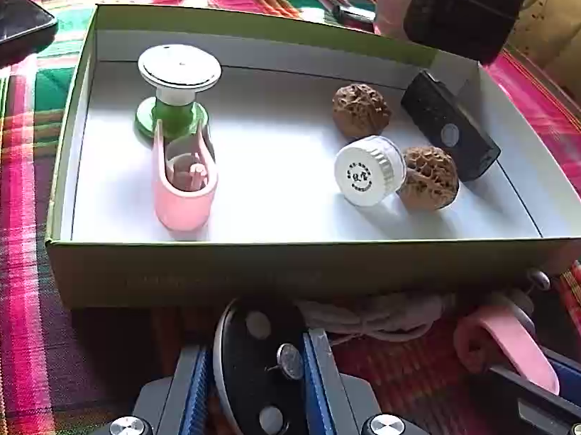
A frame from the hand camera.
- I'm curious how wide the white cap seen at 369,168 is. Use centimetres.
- about 3.1 centimetres
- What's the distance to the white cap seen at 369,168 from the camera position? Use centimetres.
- about 17.1 centimetres
